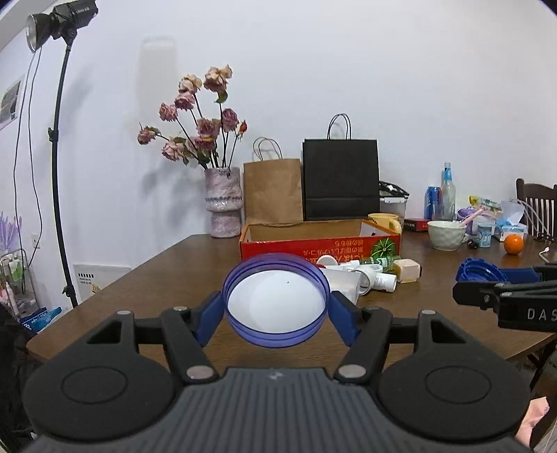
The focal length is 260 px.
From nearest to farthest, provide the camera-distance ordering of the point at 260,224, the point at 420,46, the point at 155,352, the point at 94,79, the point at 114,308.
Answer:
the point at 155,352
the point at 114,308
the point at 260,224
the point at 420,46
the point at 94,79

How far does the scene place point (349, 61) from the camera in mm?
847

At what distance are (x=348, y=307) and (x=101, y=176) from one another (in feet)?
4.130

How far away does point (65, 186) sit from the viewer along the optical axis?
39.83 inches

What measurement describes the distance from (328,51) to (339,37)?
0.097 m

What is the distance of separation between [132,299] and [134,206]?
29.75 inches

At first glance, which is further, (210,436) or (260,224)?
(260,224)

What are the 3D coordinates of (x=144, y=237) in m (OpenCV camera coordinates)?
(-0.582, 0.020, 1.034)

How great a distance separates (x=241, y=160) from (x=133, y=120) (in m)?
0.541

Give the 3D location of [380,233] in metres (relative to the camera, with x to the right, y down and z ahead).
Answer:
(0.253, 0.003, 0.603)

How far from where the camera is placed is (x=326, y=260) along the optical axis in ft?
1.600

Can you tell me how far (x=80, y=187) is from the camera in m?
1.008

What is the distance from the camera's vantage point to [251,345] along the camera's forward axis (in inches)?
11.19

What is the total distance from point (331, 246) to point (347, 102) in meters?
0.671

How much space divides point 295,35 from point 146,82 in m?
0.668

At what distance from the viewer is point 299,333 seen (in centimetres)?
13.8

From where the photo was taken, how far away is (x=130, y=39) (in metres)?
0.855

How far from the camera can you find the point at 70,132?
957 millimetres

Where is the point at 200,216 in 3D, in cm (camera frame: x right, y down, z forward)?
(-30.6, -6.5, 100.3)

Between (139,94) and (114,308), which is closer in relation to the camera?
(114,308)

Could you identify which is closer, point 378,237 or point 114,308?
point 114,308

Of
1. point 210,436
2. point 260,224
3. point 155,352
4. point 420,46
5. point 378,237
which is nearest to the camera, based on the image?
point 210,436

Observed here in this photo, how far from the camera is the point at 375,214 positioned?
780mm
